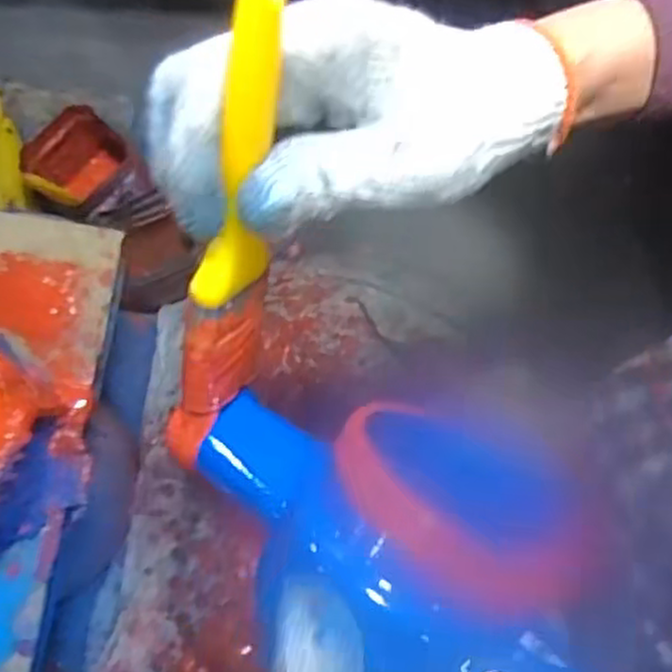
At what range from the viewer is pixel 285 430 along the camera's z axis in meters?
0.303

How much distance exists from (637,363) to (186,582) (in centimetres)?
44.5

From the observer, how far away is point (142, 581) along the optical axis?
665 millimetres

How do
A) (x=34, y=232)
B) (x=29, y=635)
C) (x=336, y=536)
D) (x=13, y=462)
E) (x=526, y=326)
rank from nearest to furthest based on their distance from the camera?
(x=336, y=536), (x=13, y=462), (x=29, y=635), (x=34, y=232), (x=526, y=326)

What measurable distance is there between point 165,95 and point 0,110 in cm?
63.1

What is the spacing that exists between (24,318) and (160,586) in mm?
287

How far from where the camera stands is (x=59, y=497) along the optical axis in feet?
1.563

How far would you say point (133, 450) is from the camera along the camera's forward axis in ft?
2.284

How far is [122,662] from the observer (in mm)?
661

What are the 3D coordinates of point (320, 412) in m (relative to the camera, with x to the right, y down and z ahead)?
(-0.014, 0.073, 0.717)

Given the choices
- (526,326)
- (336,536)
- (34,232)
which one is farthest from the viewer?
(526,326)

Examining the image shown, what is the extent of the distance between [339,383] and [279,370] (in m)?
0.060

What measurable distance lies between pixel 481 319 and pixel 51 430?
0.380m

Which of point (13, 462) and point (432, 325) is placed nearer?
point (13, 462)

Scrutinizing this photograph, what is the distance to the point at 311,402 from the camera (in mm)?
719

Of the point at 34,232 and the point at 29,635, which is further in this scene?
the point at 34,232

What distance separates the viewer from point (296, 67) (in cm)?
22.4

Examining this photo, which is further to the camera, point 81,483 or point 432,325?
point 432,325

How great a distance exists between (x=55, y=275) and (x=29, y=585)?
0.195 m

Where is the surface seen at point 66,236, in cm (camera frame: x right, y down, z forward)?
(-17.7, -6.6, 50.6)

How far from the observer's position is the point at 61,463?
1.568 ft

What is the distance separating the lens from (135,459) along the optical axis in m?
0.696

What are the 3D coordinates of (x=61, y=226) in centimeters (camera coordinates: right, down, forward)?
(-18.0, -7.2, 50.8)
